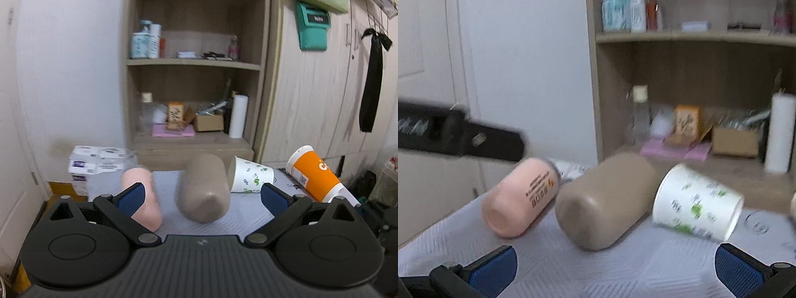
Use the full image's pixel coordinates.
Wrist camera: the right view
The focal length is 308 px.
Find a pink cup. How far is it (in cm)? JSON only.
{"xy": [519, 201], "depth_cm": 32.5}
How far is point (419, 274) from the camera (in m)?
0.273
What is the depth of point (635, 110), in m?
0.847
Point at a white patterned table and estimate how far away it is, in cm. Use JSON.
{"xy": [618, 283], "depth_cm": 26.8}
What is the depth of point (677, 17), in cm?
81.3
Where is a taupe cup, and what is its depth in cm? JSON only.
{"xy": [601, 205], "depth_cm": 28.3}
